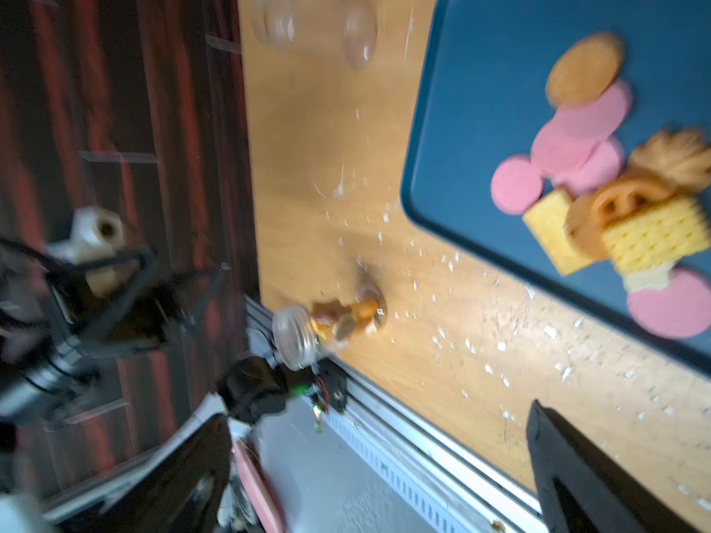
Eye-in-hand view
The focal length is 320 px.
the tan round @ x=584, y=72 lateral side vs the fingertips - right
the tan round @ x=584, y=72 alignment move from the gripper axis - right by 13.9 cm and up by 9.2 cm
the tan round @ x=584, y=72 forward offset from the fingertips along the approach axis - 18.0 cm
